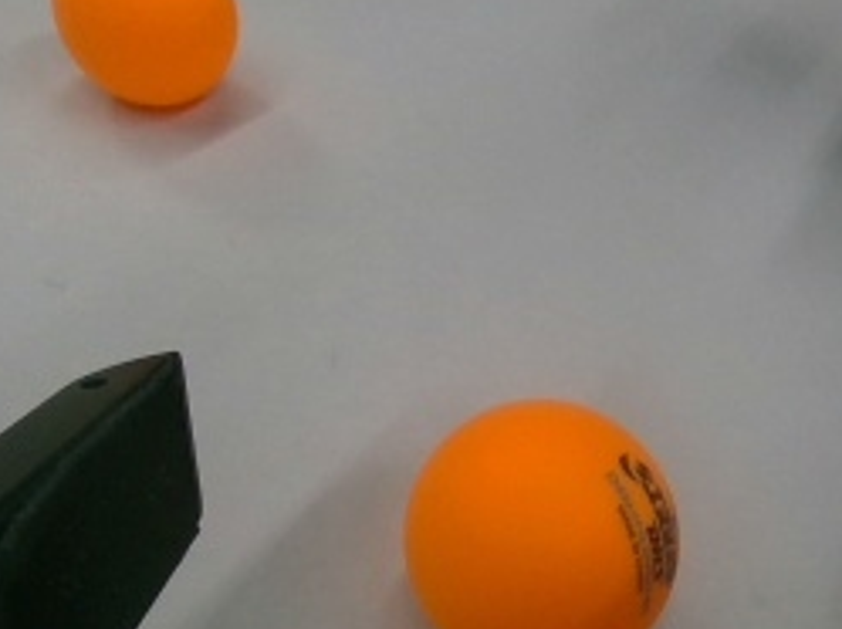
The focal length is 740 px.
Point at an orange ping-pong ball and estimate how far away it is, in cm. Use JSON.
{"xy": [542, 539], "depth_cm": 9.3}
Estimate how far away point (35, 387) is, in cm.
13.1
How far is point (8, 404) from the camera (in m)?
0.13
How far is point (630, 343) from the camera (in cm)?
16.5
